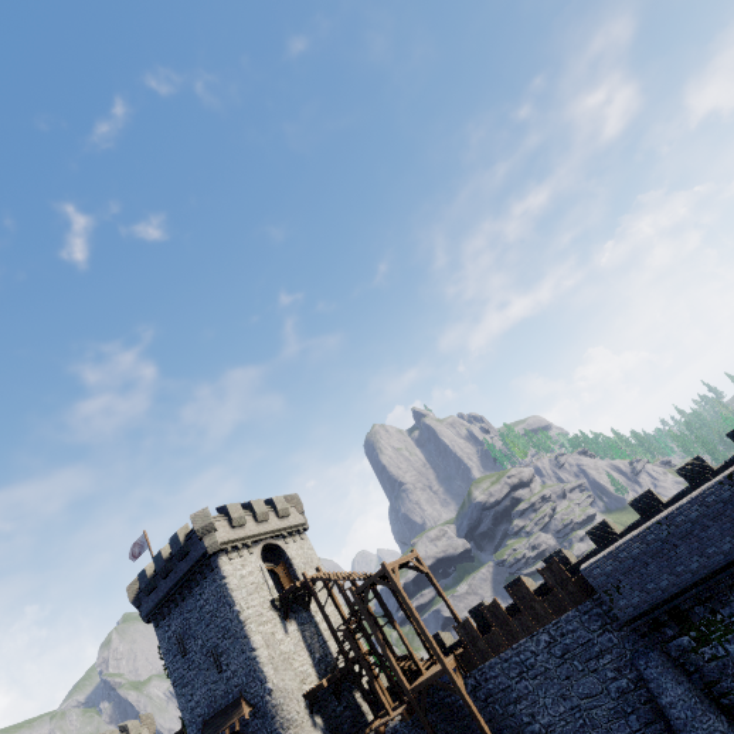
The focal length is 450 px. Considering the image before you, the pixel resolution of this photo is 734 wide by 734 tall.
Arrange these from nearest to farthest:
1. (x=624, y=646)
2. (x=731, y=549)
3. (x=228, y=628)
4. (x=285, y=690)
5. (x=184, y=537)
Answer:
(x=731, y=549) < (x=624, y=646) < (x=285, y=690) < (x=228, y=628) < (x=184, y=537)

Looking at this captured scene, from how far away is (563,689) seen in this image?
2280 cm

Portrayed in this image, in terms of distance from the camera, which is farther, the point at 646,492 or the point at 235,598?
the point at 235,598

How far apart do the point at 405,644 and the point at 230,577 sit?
12529 mm

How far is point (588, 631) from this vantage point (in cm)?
2256

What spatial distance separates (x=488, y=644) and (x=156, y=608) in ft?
81.2

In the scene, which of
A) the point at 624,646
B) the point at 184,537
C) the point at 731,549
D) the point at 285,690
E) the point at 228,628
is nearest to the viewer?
the point at 731,549

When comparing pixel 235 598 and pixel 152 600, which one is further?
pixel 152 600

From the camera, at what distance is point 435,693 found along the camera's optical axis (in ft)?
85.1

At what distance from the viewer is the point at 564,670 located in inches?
900

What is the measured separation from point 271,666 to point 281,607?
12.8 feet

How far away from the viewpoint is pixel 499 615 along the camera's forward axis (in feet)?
80.9

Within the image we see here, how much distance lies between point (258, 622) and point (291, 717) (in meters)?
5.67

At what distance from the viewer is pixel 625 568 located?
21.7 meters

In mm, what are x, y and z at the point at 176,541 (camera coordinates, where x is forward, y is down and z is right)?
(32589, 13148, -14389)

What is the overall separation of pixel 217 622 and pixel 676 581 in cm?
2717

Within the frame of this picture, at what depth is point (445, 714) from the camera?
25358mm

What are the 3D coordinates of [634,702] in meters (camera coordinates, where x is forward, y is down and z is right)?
(21.34, 15.10, 11.76)

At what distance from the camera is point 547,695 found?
23.1m

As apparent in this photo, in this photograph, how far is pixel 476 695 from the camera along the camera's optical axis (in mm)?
24799

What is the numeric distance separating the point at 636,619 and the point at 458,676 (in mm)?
9559

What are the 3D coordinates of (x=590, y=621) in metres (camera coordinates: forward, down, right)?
(22.59, 12.24, 10.44)

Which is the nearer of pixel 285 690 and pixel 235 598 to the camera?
pixel 285 690
